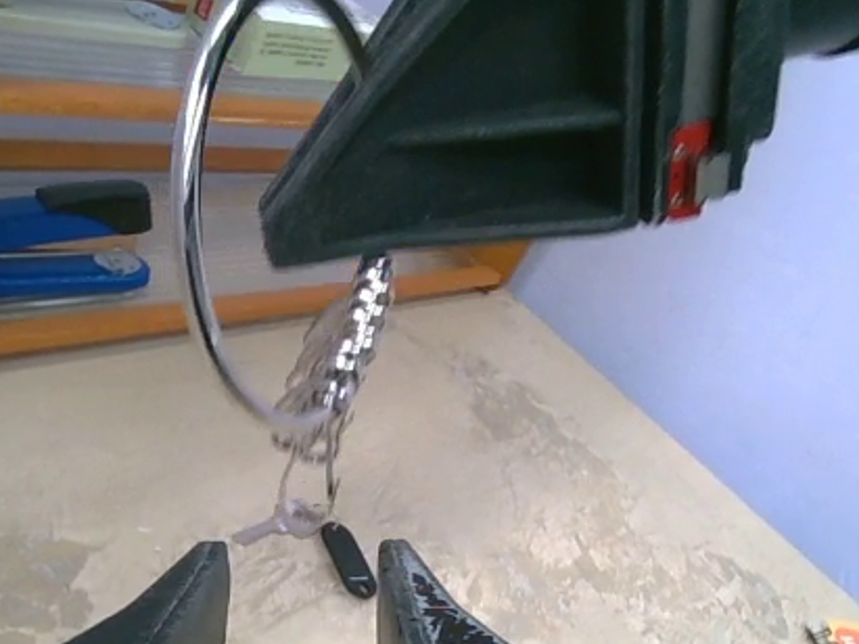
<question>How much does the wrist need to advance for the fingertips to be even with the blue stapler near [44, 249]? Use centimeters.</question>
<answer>31.3 centimetres</answer>
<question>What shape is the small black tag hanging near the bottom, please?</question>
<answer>It is a slim, elongated shape with rounded ends.</answer>
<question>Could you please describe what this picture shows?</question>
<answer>A dark gripper-like part with a shiny metal ring and a coiled chain or spring holding a small key and a black tag hangs above a worn beige surface, with a blue stapler on a wooden-edged shelf to the left and a pale bluish wall to the right.</answer>
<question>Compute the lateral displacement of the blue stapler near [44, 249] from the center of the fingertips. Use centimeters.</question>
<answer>Left 16.6 centimetres</answer>
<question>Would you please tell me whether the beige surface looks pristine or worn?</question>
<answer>It looks worn, with patchy, scuffed areas.</answer>
